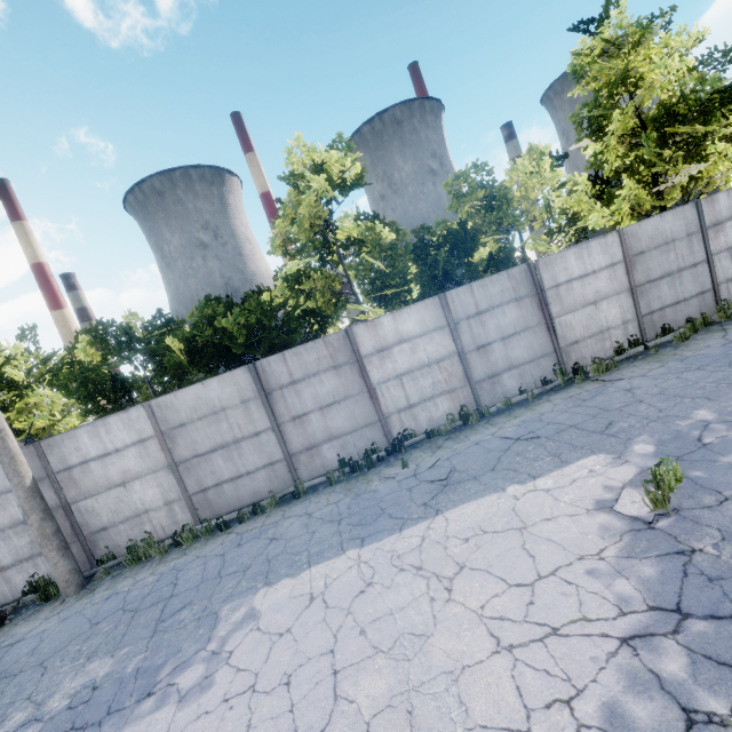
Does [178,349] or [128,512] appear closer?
[128,512]

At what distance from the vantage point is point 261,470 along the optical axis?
33.8ft

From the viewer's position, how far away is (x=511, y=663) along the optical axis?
12.0 feet

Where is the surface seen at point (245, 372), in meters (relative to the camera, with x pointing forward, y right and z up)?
(10.07, -3.32, -0.17)

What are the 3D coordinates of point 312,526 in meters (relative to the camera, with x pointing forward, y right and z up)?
(7.86, -1.14, -3.45)

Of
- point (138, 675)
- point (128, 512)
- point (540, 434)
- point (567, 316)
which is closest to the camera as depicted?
point (138, 675)

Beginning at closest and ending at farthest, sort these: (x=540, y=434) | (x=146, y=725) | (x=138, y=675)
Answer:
1. (x=146, y=725)
2. (x=138, y=675)
3. (x=540, y=434)

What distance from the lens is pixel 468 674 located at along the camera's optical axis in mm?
3697

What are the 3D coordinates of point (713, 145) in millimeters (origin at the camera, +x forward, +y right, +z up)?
(12438, 11796, 7482)

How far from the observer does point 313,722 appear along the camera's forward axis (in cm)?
378

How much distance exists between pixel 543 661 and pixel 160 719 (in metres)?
4.58

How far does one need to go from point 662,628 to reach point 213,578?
7175 mm

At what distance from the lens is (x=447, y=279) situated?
1524 centimetres

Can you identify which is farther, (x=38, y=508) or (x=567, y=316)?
(x=567, y=316)

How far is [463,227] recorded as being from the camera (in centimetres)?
1603

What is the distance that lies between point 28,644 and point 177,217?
7857 cm

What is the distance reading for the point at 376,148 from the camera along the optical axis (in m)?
79.2

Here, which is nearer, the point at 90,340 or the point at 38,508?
the point at 38,508

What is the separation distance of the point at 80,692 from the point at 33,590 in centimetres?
567

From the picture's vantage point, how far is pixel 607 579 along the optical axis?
4.16 m

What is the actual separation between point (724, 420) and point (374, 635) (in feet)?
22.2

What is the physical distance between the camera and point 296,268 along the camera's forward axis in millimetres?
12305

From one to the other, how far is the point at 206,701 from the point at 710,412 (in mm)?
9149
